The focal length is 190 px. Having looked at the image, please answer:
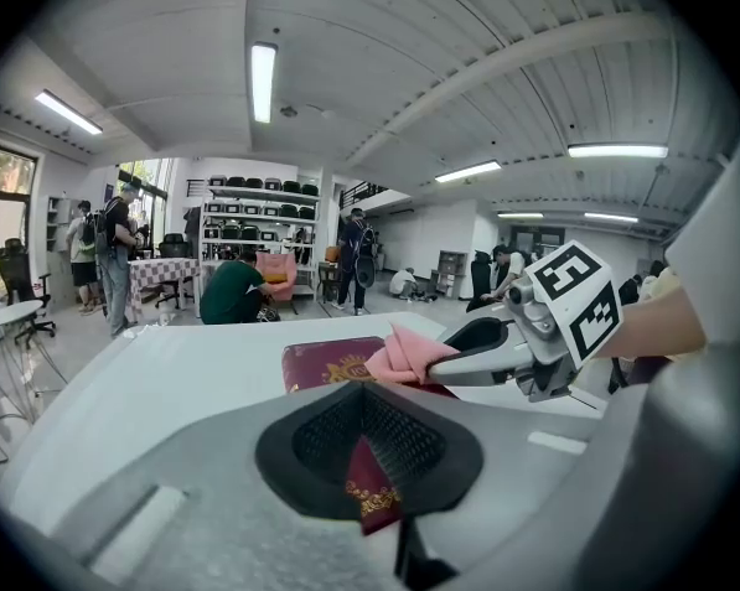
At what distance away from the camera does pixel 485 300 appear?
6.945 ft

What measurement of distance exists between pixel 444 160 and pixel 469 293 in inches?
137.81

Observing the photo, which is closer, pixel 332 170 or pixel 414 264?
pixel 332 170

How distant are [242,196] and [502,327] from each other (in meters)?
3.914

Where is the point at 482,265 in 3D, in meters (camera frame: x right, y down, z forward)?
(1.463, -0.378, 2.223)

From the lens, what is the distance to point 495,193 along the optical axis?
4059 millimetres

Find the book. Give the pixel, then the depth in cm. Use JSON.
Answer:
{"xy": [325, 363], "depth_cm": 22.6}

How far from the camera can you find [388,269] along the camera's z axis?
6.851 meters

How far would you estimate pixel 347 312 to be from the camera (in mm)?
3044

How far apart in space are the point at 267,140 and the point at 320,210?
1677mm

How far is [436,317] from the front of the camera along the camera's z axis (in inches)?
137.52

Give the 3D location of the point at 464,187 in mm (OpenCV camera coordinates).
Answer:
(2378, -2674, 4033)

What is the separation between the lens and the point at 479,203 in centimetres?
449.2

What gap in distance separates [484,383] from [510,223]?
24.818 feet

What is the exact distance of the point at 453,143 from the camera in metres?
2.388

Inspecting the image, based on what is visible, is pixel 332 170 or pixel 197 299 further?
pixel 332 170

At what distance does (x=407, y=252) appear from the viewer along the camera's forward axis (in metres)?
6.197

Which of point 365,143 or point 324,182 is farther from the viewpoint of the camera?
point 324,182
